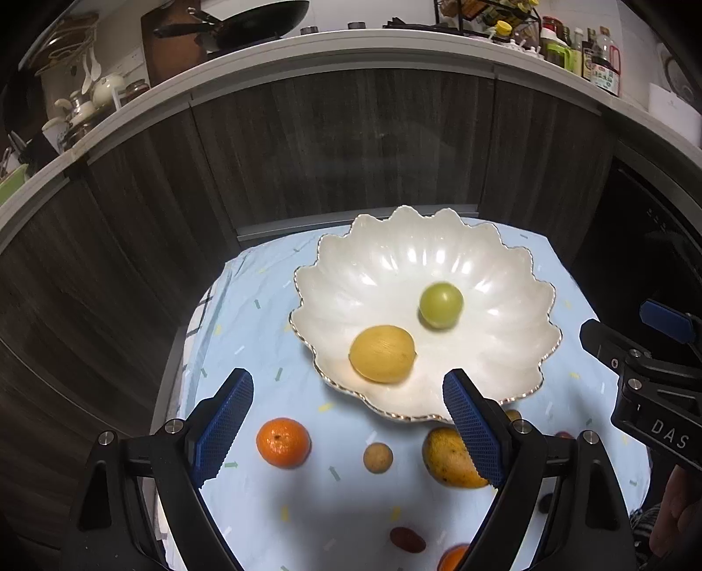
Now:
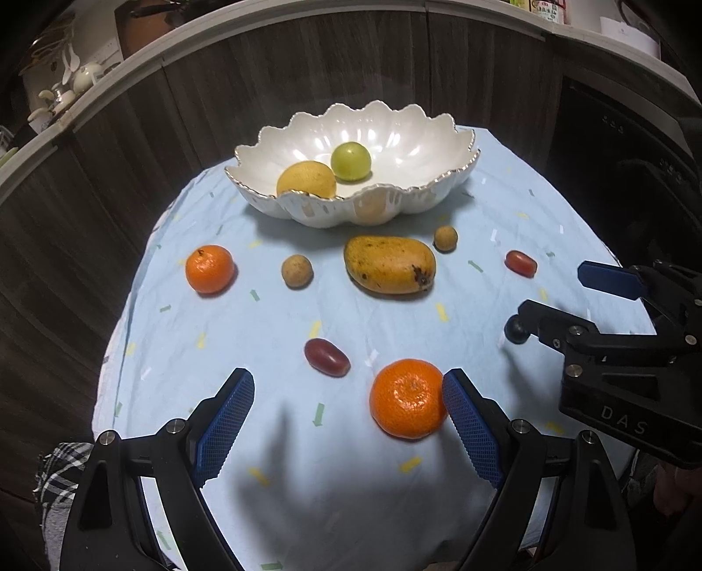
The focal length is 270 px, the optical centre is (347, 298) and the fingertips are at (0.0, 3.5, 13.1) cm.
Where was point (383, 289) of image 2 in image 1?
[458, 487]
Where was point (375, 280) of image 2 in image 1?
[454, 483]
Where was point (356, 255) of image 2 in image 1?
[440, 461]
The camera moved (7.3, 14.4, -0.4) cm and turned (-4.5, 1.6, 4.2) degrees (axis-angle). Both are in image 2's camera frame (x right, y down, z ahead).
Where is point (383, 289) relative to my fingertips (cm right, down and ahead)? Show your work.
Match in image 1: (458, 487)
Lens distortion: too large to triangulate
Depth ~ 19.2 cm
Right of the camera = (x - centre x) * depth / focal length = (383 - 347) * 19.2 / 270 = 2.6 cm
Down from the camera = (y - centre y) * depth / focal length = (289 - 298) * 19.2 / 270 = -0.6 cm
Offset = (right, down, depth) - fingertips = (2.6, -0.6, 19.2) - (0.0, 3.5, 13.1) = (2.6, -4.1, 6.1) cm
Between the fingers? no
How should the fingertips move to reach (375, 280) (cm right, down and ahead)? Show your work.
Match in image 1: (454, 483)
Lens distortion: too large to triangulate
Depth ~ 18.9 cm
Right of the camera = (x - centre x) * depth / focal length = (375 - 347) * 18.9 / 270 = 2.0 cm
Down from the camera = (y - centre y) * depth / focal length = (280 - 298) * 18.9 / 270 = -1.3 cm
Offset = (right, down, depth) - fingertips = (2.0, -1.3, 18.9) - (0.0, 3.5, 13.1) = (2.0, -4.8, 5.8) cm
Between the fingers? no
